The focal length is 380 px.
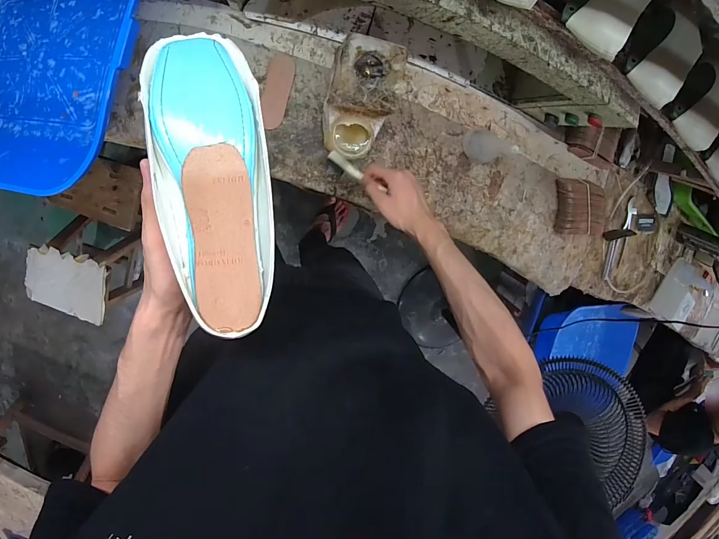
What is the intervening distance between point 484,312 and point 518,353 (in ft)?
0.237

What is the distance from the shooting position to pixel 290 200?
1.369 metres

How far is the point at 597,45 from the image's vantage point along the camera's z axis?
0.333m

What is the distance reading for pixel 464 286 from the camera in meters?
0.496

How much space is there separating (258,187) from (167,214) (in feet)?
0.230

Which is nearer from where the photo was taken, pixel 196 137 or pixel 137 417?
pixel 196 137

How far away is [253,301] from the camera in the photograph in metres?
0.282

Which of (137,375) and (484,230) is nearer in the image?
(137,375)

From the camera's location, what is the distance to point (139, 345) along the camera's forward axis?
0.290 meters

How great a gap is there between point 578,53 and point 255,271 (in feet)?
1.713

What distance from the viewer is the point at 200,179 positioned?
24.7 centimetres

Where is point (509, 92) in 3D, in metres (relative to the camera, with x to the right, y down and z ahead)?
(0.325, -0.357, 0.684)

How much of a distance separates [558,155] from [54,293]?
1.443 m

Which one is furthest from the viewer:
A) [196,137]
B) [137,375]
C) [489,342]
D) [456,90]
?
[456,90]

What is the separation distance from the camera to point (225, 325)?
277 mm

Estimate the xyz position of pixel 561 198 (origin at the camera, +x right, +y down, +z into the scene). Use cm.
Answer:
(46.3, -15.5, 76.3)

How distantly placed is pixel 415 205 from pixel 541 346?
36.53 inches

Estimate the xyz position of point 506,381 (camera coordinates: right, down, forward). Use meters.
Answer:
(0.177, 0.129, 0.413)

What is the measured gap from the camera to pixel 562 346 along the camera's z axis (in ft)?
4.571

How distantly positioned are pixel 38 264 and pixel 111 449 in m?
0.943

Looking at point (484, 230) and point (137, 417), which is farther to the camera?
point (484, 230)

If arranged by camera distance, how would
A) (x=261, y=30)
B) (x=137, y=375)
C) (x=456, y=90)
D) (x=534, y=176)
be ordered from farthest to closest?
(x=534, y=176), (x=456, y=90), (x=261, y=30), (x=137, y=375)

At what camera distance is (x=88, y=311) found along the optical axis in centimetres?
95.0
